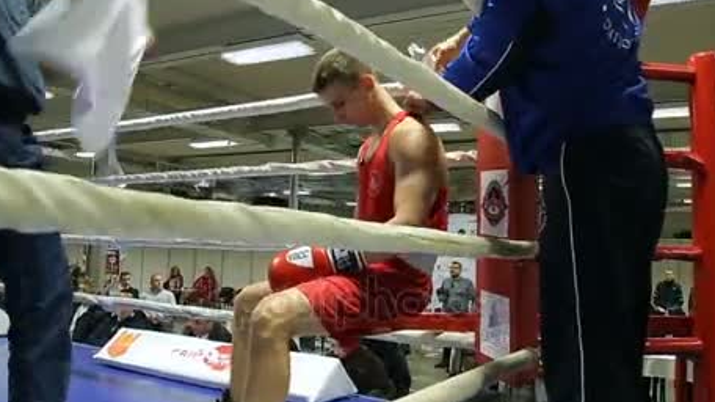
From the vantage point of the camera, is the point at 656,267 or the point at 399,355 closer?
the point at 399,355

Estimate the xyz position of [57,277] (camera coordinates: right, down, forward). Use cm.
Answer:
(-50, 13, 116)

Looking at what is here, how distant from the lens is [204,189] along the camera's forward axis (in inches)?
423

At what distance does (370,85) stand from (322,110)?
6.57 m

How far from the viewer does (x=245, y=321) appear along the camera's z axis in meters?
1.57

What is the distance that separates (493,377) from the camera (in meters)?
1.22

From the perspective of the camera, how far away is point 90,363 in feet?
7.64

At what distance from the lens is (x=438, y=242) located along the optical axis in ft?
3.22

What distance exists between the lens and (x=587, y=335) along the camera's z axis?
1.10 metres

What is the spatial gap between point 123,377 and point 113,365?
0.17 metres

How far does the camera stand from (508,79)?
1.22 meters

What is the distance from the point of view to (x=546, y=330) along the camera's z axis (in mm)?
1210

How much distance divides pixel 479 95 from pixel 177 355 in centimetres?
140

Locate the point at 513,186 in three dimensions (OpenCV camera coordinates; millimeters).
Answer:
(332, -32, 1514)

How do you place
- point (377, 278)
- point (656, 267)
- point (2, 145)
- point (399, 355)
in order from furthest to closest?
point (656, 267) → point (399, 355) → point (377, 278) → point (2, 145)

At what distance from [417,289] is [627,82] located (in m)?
0.60

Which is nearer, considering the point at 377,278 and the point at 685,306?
the point at 377,278

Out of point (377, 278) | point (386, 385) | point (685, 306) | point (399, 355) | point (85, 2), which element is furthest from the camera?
point (685, 306)

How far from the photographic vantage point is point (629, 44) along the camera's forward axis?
121cm

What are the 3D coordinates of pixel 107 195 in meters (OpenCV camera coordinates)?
(-0.16, 0.00, 0.45)

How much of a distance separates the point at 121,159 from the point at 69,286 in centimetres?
1109

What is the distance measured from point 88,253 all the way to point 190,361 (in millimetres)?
11112
